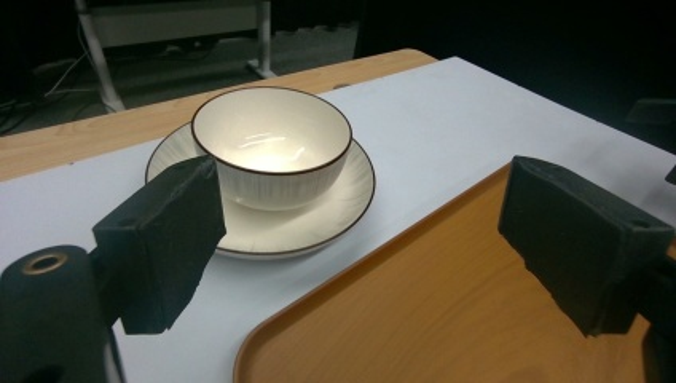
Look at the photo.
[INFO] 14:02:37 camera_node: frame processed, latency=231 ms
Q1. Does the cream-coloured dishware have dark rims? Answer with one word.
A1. Yes

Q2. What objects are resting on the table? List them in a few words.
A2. bowl, plate, brown tray

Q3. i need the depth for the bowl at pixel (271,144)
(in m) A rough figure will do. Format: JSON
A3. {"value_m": 0.31}

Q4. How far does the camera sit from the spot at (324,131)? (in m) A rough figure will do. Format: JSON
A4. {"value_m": 0.29}

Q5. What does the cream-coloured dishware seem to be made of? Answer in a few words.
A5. glazed ceramic

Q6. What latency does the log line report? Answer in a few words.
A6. 231 ms

